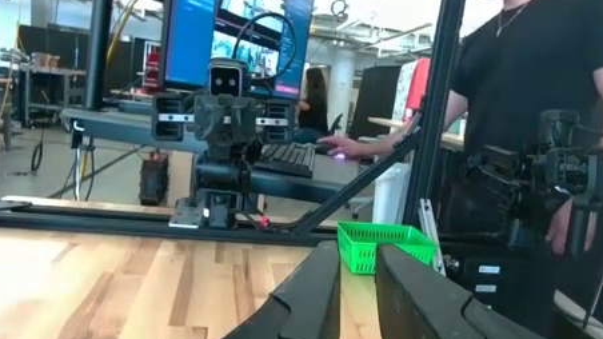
### Please report the distance between the lens and the spot at pixel (580, 91).
a. 1.60m b. 0.49m c. 0.88m
c

### Please report the distance between the lens and the spot at pixel (403, 38).
a. 2.61m b. 8.66m c. 4.75m d. 15.78m
c

### Please report the distance between the lens and the spot at pixel (23, 154).
a. 1.65m b. 2.71m c. 4.46m d. 1.00m
c

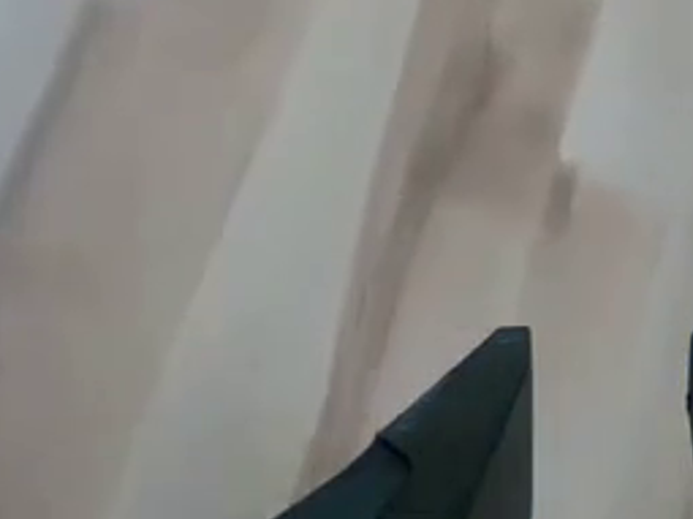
### Please report the distance between the lens and the spot at pixel (197, 495).
a. 0.25m b. 0.14m c. 0.78m d. 0.44m
a

### Please report the distance between the lens and the spot at pixel (482, 164).
a. 0.46m b. 0.78m c. 0.28m
c

### Please report the distance between the lens and the spot at pixel (626, 186).
a. 0.07m b. 0.17m c. 0.28m d. 0.11m
c

